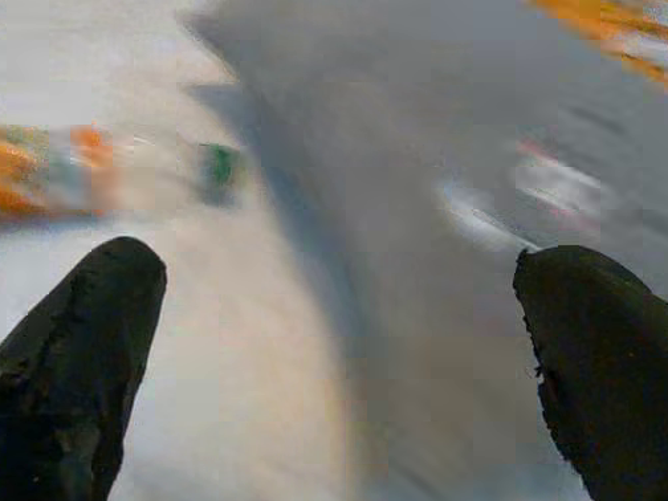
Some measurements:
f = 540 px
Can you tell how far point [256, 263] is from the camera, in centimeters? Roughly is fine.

The depth is 34 centimeters.

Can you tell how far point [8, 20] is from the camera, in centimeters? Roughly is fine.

The depth is 52 centimeters.

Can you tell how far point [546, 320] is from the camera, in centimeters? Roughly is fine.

The depth is 9 centimeters.

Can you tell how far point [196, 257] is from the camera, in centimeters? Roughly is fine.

The depth is 33 centimeters.

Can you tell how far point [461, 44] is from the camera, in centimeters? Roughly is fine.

The depth is 26 centimeters.

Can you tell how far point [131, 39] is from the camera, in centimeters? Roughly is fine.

The depth is 54 centimeters.

